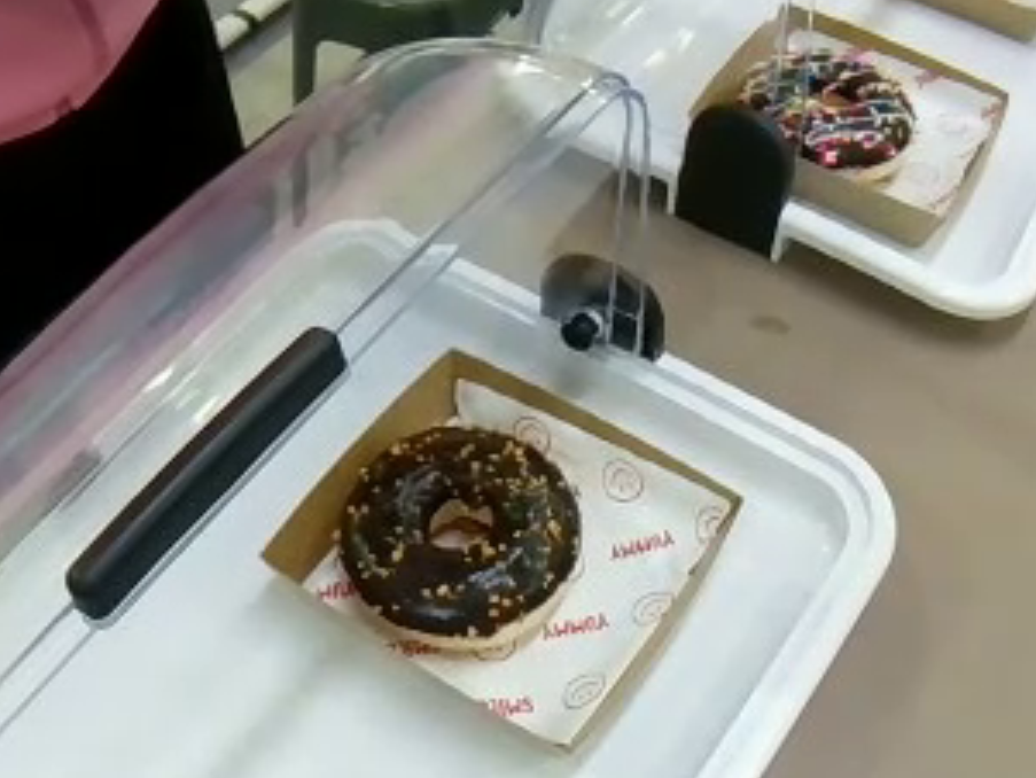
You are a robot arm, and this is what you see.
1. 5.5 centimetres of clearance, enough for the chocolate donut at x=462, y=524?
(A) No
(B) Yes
A
